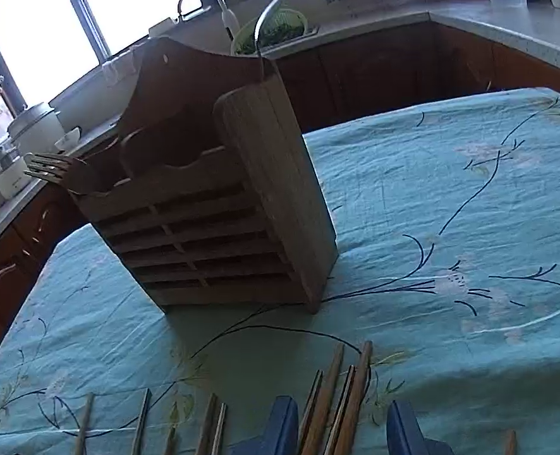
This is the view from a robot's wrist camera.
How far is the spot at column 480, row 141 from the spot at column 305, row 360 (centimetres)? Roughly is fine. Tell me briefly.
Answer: 25cm or so.
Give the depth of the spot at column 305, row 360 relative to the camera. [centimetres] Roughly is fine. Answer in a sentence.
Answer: It's 20cm away.
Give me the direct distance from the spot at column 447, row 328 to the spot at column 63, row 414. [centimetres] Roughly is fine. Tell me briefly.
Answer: Roughly 28cm.
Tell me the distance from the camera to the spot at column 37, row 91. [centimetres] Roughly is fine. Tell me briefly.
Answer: Close to 203cm.
